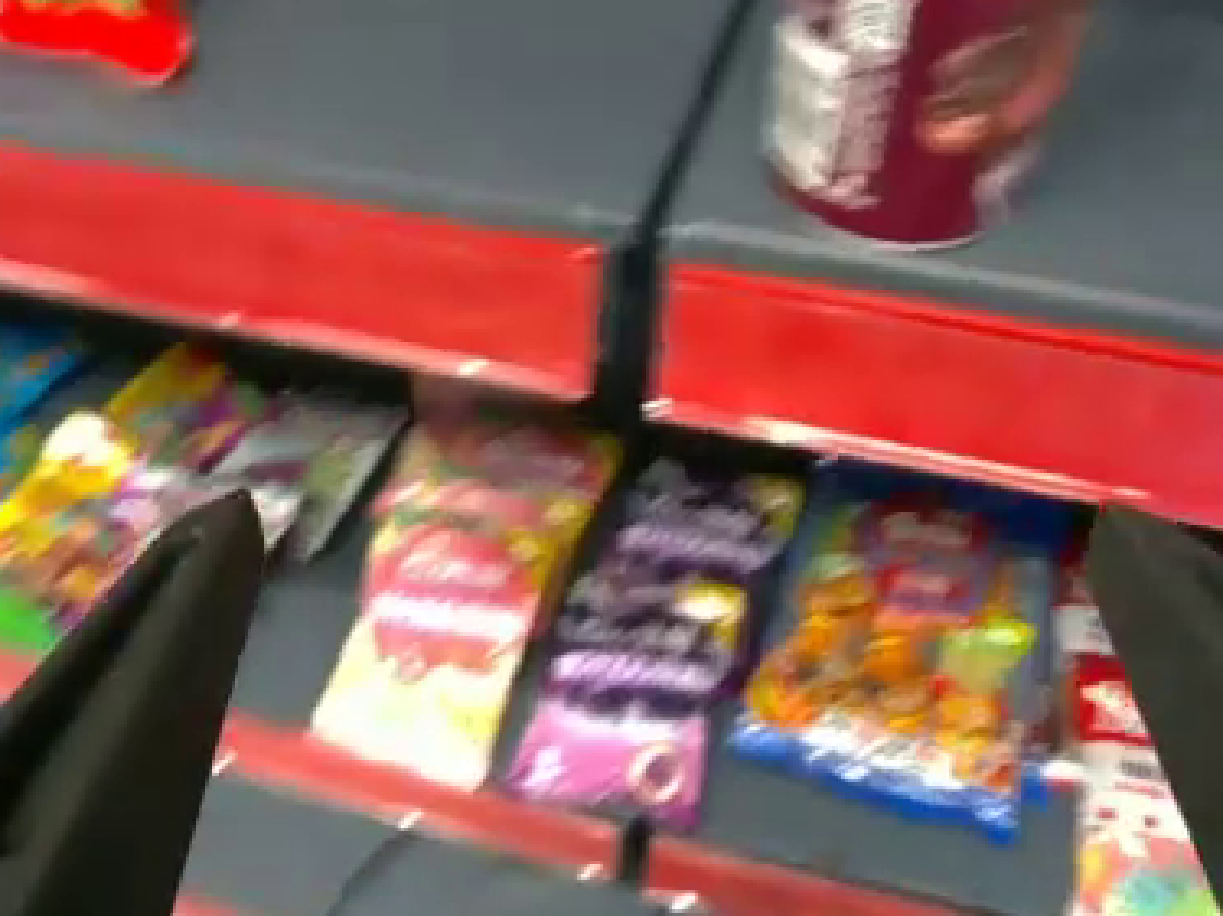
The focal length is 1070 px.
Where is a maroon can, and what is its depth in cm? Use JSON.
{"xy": [924, 60], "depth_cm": 22.1}
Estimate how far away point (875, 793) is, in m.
0.59
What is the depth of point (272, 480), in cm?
74.7
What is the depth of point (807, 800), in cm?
60.8
